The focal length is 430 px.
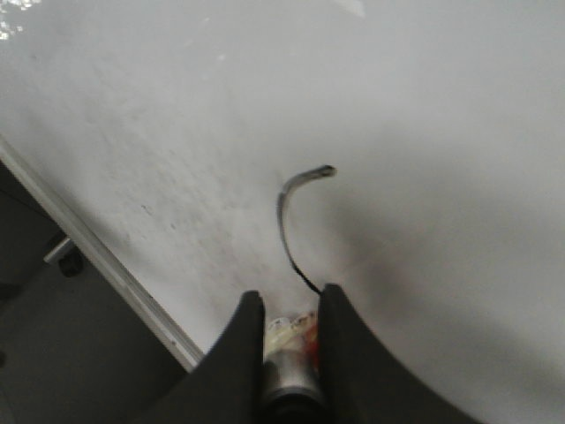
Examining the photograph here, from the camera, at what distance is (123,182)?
265 millimetres

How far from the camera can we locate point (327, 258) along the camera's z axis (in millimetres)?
184

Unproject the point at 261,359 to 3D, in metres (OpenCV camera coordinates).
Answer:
(-0.005, 0.031, 0.087)

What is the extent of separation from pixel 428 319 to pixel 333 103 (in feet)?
0.289

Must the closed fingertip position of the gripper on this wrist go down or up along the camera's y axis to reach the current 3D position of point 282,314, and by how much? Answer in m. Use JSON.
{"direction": "down", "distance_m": 0.022}

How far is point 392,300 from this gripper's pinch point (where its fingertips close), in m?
0.067

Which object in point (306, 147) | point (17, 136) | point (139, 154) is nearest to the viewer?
point (306, 147)

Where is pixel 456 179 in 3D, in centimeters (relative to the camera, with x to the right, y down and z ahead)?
(5.6, -0.8, 14.2)

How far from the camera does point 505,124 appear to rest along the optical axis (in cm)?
13.0

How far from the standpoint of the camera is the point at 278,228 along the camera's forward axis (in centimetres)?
19.6

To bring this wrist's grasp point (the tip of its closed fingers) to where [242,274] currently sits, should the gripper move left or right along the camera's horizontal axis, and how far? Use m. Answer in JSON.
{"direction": "left", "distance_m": 0.023}

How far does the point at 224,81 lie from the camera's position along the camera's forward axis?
193mm

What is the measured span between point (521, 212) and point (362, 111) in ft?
0.202

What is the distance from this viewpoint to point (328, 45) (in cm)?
15.8

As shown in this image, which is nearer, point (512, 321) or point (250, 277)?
point (512, 321)

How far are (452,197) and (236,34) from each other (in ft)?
0.359

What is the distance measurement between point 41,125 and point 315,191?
0.776 ft

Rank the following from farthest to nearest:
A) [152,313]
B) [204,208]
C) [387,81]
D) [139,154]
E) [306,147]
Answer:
1. [152,313]
2. [139,154]
3. [204,208]
4. [306,147]
5. [387,81]

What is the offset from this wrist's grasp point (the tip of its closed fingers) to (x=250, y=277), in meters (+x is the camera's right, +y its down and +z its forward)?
(-0.019, 0.006, 0.100)

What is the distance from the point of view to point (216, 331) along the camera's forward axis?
246 mm

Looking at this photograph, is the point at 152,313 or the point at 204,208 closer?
the point at 204,208

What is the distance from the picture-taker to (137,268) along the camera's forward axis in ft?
0.927

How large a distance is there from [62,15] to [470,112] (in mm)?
240

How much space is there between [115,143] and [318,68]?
0.150 meters

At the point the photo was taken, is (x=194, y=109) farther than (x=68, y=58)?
No

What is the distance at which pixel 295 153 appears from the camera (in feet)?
0.589

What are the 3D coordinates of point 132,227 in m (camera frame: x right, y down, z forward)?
(-0.096, 0.015, 0.272)
